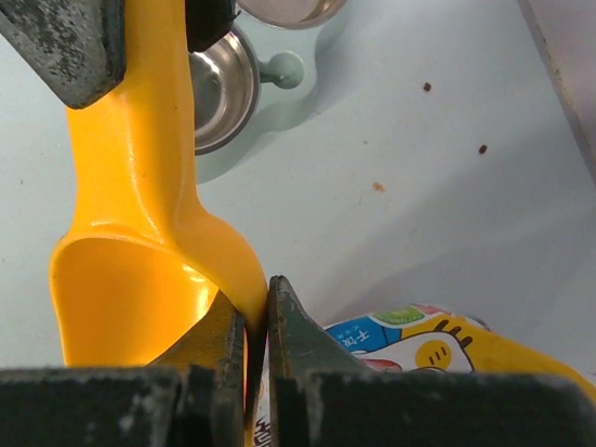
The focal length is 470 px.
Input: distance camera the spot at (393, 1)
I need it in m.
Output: 0.515 m from the camera.
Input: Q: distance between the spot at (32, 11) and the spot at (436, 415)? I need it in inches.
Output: Close to 2.9 in.
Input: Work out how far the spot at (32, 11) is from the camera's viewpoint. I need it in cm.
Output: Its depth is about 6.5 cm.
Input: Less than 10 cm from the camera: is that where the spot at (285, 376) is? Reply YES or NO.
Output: YES
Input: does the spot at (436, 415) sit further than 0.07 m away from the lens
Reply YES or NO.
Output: NO
